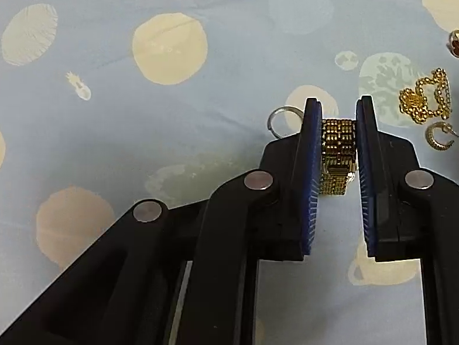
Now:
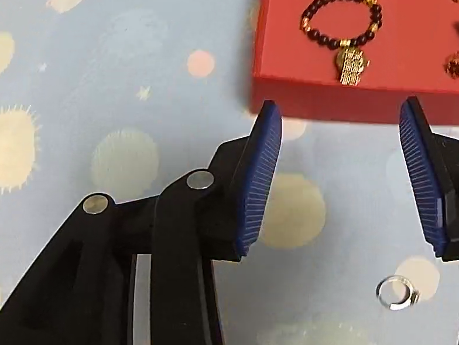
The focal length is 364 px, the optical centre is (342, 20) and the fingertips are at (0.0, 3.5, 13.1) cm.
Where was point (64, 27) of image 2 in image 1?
out of view
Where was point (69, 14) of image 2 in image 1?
out of view
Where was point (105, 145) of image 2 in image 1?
[14, 23]
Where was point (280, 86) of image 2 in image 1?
out of view
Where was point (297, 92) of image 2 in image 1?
out of view
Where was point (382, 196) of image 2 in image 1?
[267, 26]
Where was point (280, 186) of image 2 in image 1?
[162, 28]
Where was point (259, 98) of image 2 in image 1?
out of view
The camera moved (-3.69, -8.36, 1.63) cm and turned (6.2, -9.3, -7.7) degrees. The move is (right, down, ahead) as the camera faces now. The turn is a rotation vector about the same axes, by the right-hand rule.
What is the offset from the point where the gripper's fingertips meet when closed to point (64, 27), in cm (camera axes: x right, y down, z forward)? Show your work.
Match in image 1: out of view, so can't triangulate
Depth by eye ≈ 22.3 cm
Right of the camera ≈ -21.7 cm
Down from the camera ≈ 0.5 cm
From the fingertips = (right, down, depth) − fingertips = (-21.7, 0.5, 22.3) − (0.0, 3.5, 13.1) = (-21.7, -3.0, 9.2) cm
Between the fingers? no
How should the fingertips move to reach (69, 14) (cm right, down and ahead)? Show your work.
Match in image 1: out of view, so can't triangulate
Depth by eye ≈ 23.1 cm
Right of the camera ≈ -21.8 cm
Down from the camera ≈ -0.5 cm
From the fingertips = (right, down, depth) − fingertips = (-21.8, -0.5, 23.1) − (0.0, 3.5, 13.1) = (-21.8, -4.0, 10.0) cm
Between the fingers? no
